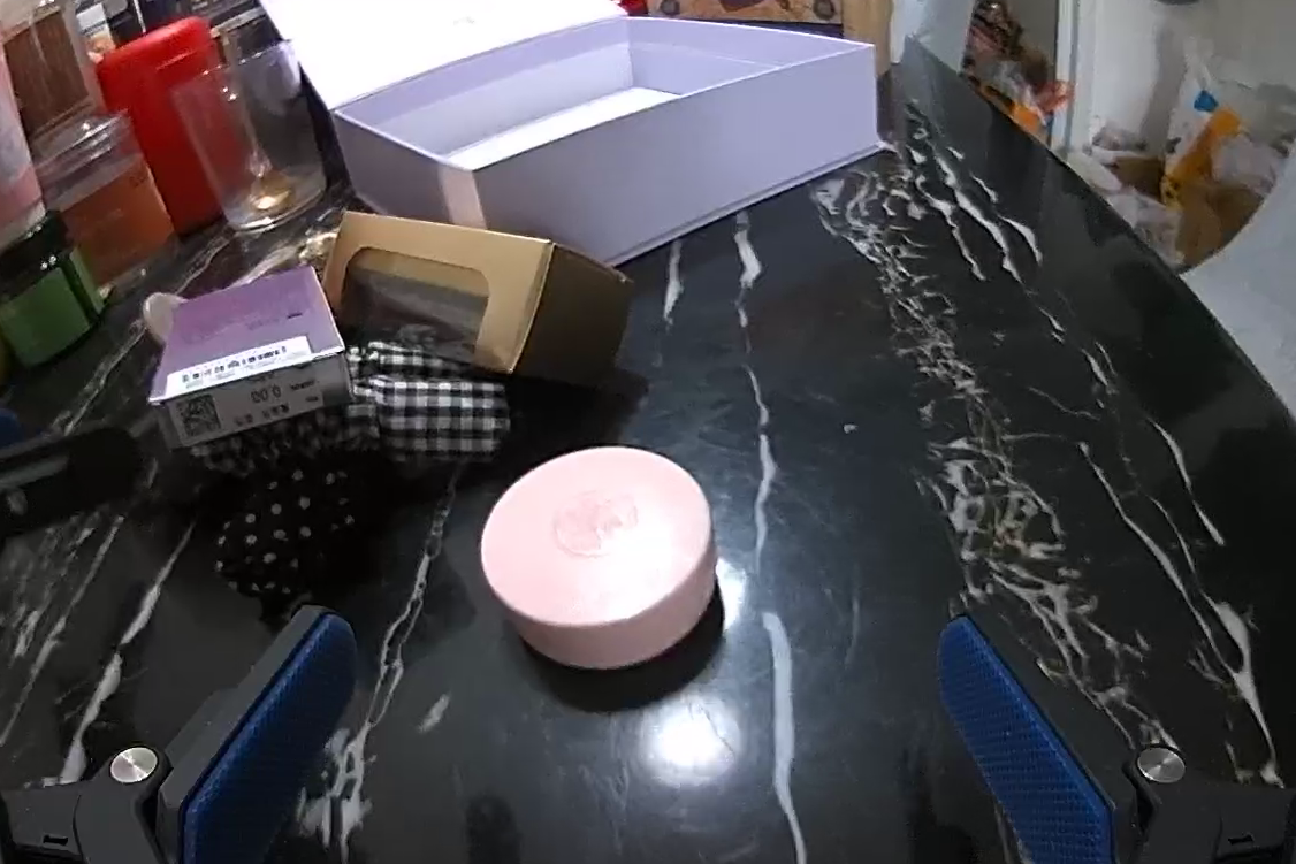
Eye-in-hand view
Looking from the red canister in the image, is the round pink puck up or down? down
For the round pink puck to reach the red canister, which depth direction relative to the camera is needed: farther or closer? farther
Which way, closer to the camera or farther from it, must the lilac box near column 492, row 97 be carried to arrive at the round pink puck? closer
